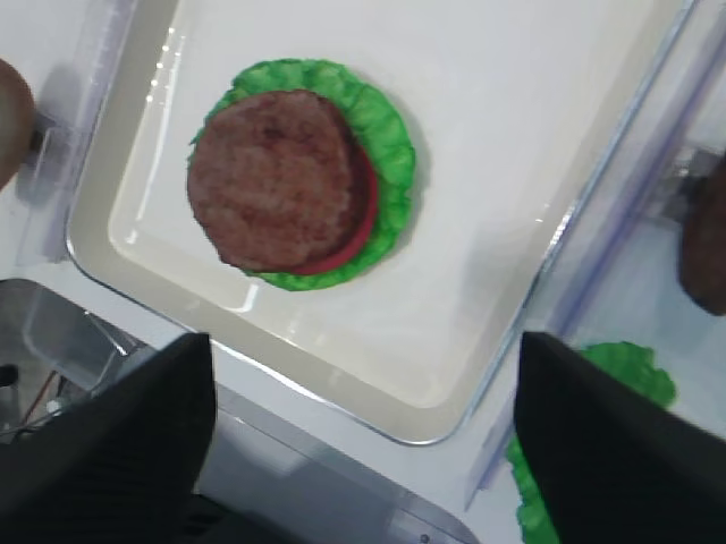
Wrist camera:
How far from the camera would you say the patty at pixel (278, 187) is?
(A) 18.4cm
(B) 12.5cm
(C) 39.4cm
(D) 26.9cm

(D)

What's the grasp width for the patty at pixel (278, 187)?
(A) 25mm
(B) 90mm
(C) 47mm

(B)

